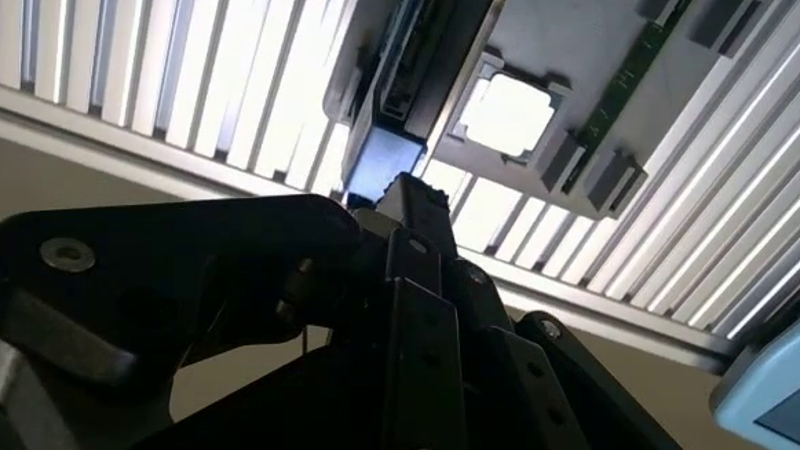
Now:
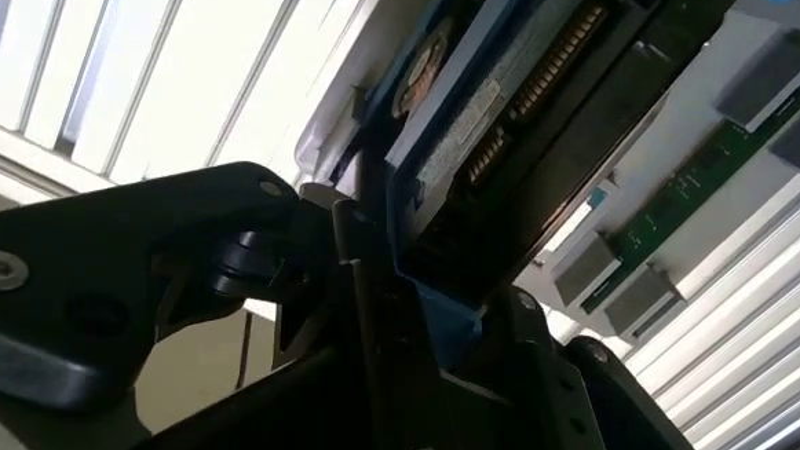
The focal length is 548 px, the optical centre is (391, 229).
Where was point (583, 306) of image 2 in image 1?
[563, 190]
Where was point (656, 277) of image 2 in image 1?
[623, 160]
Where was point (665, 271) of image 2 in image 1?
[632, 155]
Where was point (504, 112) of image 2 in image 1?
[420, 30]
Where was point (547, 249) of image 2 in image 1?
[524, 148]
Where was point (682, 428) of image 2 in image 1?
[685, 294]
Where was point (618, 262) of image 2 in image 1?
[583, 149]
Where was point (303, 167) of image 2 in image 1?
[331, 117]
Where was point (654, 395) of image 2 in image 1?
[653, 267]
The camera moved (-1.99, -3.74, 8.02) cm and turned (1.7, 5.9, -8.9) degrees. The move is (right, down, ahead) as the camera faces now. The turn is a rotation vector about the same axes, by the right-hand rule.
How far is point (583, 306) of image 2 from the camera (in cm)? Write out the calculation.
Same point in image 1: (563, 190)
Lens distortion: small
Without the rotation = (563, 190) rotated by (-1.7, -5.9, 8.9) degrees = (505, 229)
Shift in x = 505 - 583 = -78 px
Pixels from centre = 505 - 391 = 114 px
Depth = (focal length × move right - pixels from centre × move ahead) / shift = (548 × (-1.99) - 114 × 8.02) / (-78) = (-1090.52 - 914.28) / (-78) = -2004.8 / (-78) = 25.7 cm
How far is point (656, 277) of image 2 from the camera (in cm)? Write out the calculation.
Same point in image 1: (623, 160)
Lens distortion: small
Without the rotation = (623, 160) rotated by (-1.7, -5.9, 8.9) degrees = (565, 210)
Shift in x = 565 - 656 = -91 px
Pixels from centre = 565 - 391 = 174 px
Depth = (focal length × move right - pixels from centre × move ahead) / shift = (548 × (-1.99) - 174 × 8.02) / (-91) = (-1090.52 - 1395.48) / (-91) = -2486 / (-91) = 27.3 cm
